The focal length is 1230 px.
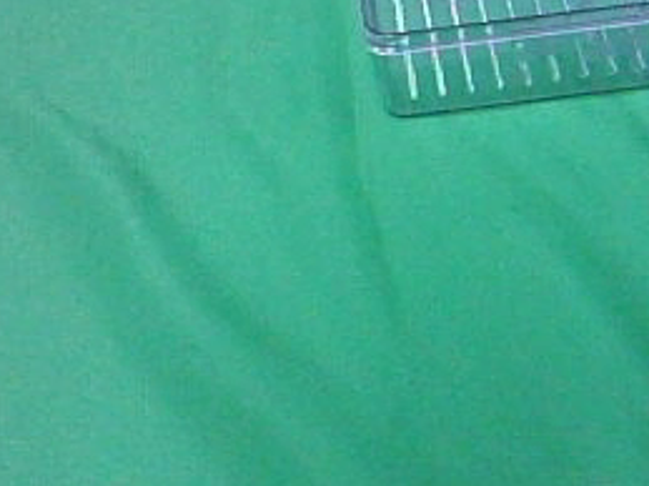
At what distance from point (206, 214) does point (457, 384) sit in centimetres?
10.9

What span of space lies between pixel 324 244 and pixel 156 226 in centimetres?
5.9

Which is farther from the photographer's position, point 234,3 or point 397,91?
point 234,3

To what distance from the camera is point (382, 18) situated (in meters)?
0.482

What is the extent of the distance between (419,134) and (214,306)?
0.099 metres

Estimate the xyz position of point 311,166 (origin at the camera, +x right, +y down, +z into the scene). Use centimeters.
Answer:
(-0.5, -2.7, 44.5)

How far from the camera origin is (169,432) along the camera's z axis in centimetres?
39.3

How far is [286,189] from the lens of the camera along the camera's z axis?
440mm

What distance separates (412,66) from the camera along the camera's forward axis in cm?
43.3

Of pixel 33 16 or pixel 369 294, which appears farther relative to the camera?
pixel 33 16

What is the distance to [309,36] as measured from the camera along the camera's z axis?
0.481 metres

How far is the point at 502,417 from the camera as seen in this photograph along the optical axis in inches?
15.15

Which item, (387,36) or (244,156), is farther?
(244,156)

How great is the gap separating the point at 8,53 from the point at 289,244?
147mm

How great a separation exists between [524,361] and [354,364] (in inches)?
2.13

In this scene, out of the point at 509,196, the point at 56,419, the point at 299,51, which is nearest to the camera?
the point at 56,419

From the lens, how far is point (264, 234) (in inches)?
16.94

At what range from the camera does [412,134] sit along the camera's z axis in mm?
449

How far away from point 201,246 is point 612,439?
15.1 centimetres

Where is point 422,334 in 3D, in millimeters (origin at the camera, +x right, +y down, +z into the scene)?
(32, 29, 403)

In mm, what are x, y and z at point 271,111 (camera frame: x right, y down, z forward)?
(-20, -49, 462)

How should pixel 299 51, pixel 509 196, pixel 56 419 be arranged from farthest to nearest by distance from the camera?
1. pixel 299 51
2. pixel 509 196
3. pixel 56 419

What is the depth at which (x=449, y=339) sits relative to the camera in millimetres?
401
